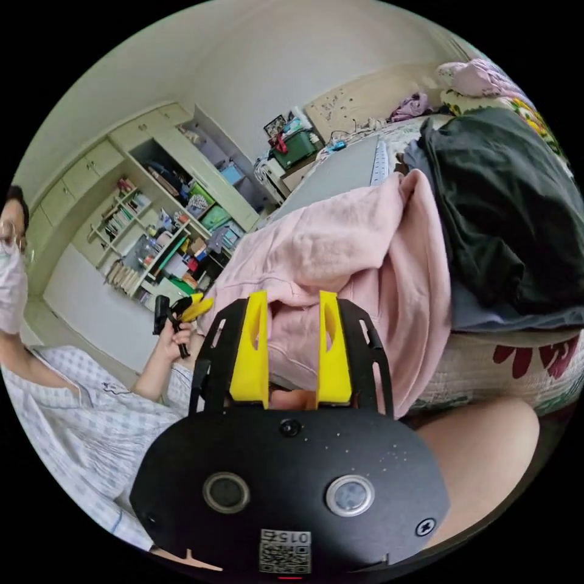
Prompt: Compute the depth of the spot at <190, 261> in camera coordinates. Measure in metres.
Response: 2.43 meters from the camera.

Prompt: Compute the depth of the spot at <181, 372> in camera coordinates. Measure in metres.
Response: 0.47 meters from the camera.

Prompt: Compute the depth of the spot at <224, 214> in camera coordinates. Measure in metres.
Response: 2.51 meters from the camera.

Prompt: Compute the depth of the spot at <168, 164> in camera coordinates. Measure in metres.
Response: 1.79 meters from the camera.

